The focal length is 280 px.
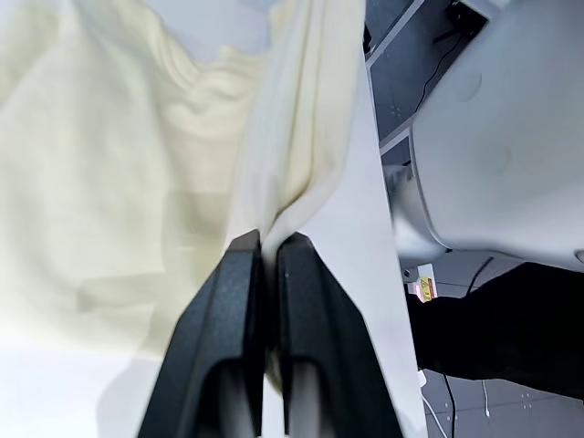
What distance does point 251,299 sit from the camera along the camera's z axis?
0.201 feet

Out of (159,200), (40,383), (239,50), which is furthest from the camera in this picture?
(239,50)

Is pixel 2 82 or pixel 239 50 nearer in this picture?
pixel 2 82

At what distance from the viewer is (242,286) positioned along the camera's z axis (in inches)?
2.49

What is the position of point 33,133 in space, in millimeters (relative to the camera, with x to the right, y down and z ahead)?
(-150, -57, 159)

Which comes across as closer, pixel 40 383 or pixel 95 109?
pixel 40 383

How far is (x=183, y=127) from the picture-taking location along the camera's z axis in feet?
0.666

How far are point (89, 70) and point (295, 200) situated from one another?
19.5 centimetres

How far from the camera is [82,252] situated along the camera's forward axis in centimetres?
15.1

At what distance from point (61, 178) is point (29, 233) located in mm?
35

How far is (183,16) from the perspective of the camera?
0.819ft

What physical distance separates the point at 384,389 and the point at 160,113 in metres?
0.217

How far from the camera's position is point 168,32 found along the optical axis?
0.231 m

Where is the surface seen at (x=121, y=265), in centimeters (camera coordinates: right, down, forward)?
(-9.6, 1.9, 15.7)

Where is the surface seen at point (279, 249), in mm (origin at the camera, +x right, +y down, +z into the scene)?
(-3, 5, 75)

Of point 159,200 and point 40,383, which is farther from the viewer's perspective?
point 159,200

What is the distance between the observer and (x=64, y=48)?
18.2 cm

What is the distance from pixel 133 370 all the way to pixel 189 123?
0.165 m

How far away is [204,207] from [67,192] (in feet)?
0.243

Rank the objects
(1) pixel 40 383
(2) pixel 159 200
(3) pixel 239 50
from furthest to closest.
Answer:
1. (3) pixel 239 50
2. (2) pixel 159 200
3. (1) pixel 40 383

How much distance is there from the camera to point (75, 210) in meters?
0.155

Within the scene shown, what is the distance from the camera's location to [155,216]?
172 mm

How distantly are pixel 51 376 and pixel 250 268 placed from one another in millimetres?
136
